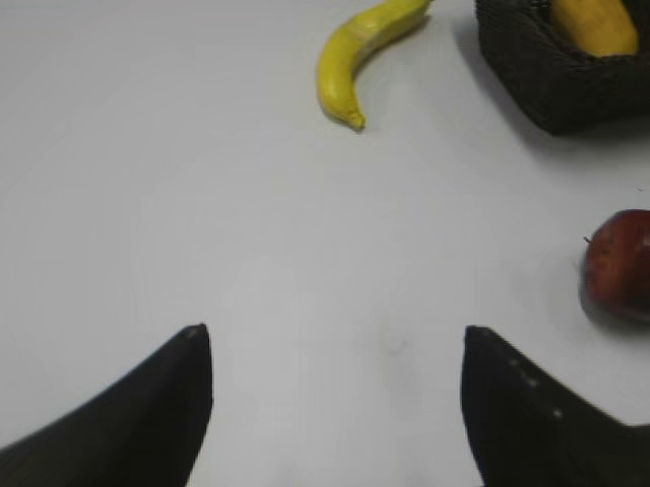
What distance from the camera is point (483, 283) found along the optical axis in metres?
0.384

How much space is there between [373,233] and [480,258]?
8.7 centimetres

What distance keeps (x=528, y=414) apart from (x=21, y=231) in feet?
1.326

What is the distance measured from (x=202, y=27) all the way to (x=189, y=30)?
0.014m

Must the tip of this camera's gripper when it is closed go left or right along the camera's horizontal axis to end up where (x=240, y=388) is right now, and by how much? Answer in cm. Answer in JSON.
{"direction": "left", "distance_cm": 5.9}

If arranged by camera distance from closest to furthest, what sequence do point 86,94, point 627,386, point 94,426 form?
point 94,426
point 627,386
point 86,94

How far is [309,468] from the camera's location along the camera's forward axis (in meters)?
0.295

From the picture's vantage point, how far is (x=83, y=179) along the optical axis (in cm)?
41.6

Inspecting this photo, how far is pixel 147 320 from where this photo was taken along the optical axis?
1.142 ft

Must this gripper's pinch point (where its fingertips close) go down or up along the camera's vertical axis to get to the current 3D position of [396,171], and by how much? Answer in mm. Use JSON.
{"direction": "up", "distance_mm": 83}

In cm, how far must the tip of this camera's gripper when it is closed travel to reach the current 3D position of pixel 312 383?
21.3

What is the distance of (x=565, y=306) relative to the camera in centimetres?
37.1

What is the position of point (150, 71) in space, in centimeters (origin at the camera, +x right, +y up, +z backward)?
(-17.4, 15.6, -49.4)

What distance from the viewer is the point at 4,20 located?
0.535 m

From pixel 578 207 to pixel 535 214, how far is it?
37 millimetres

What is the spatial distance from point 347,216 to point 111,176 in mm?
200

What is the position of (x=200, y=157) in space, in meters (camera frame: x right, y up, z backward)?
(-0.111, 0.062, -0.433)

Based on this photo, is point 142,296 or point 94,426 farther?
point 142,296

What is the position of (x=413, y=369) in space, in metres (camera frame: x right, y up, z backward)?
(0.057, -0.093, -0.330)

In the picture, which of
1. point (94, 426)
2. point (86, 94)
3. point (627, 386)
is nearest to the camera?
point (94, 426)

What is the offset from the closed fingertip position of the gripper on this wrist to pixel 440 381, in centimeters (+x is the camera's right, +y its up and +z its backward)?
(7.1, -6.8, -20.8)

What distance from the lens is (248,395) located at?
0.318 meters

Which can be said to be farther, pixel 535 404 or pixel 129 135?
pixel 129 135

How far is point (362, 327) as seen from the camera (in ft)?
1.142

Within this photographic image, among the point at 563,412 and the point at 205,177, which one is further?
the point at 205,177

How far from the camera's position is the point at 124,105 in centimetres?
46.7
